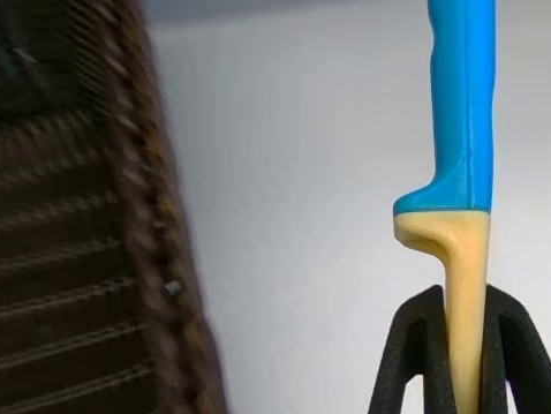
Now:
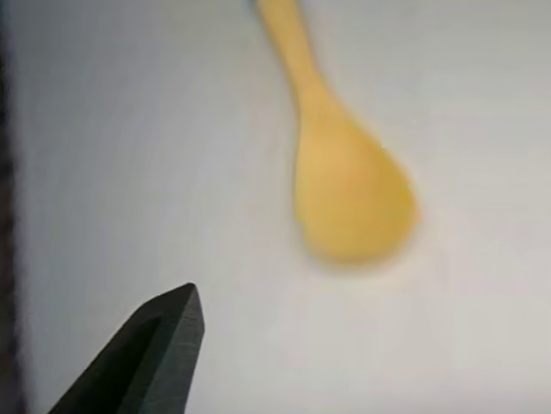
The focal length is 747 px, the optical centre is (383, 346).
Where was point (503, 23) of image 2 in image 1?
[521, 170]
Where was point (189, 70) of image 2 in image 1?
[274, 232]
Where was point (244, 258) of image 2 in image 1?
[346, 383]
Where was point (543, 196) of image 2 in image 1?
out of view
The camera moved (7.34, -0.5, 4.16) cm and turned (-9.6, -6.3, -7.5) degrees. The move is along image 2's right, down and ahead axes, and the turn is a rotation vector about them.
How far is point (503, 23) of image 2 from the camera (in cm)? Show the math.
Same point in image 1: (521, 170)
Lens distortion: small
With the camera's turn undone = (521, 170) rotated by (9.6, 6.3, 7.5) degrees = (651, 51)
Shift in x = 651 − 503 = 148 px
Pixels from centre = 651 − 383 = 268 px
Depth = (focal length × move right − pixels from centre × move ahead) ÷ shift = (747 × 7.34 − 268 × 4.16) ÷ 148 = (5482.98 − 1114.88) ÷ 148 = 4368.1 ÷ 148 = 29.5 cm
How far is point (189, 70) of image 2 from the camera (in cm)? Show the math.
Same point in image 1: (274, 232)
Lens distortion: small
With the camera's turn undone = (274, 232) rotated by (9.6, 6.3, 7.5) degrees = (379, 93)
Shift in x = 379 − 189 = 190 px
Pixels from centre = 379 − 383 = -4 px
Depth = (focal length × move right − pixels from centre × move ahead) ÷ shift = (747 × 7.34 − (-4) × 4.16) ÷ 190 = (5482.98 − (-16.64)) ÷ 190 = 5499.62 ÷ 190 = 28.9 cm
